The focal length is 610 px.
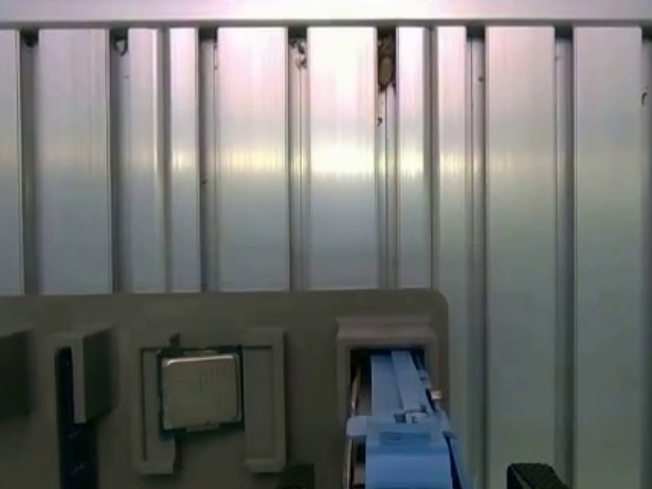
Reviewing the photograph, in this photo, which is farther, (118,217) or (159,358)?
(118,217)

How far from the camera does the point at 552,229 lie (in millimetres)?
266

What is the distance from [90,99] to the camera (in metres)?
0.280

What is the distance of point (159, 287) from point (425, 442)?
185mm

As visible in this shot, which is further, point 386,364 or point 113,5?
point 113,5

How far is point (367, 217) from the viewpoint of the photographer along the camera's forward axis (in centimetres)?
27.1

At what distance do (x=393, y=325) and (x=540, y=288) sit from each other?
0.232 ft

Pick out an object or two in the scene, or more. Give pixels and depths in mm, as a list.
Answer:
- square silver chip (201, 389): 259 mm

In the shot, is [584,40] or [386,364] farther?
[584,40]

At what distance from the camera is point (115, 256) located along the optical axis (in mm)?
280

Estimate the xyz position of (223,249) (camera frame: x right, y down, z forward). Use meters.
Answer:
(-0.045, 0.002, 0.276)

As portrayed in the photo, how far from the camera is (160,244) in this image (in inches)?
10.93

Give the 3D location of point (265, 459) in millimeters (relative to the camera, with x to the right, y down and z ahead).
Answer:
(-25, 91, 259)

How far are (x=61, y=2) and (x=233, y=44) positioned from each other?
0.079 meters

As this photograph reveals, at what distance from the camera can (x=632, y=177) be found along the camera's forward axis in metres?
0.263

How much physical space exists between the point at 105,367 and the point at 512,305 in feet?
0.589

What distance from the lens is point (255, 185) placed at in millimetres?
275

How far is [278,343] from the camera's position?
25.7cm
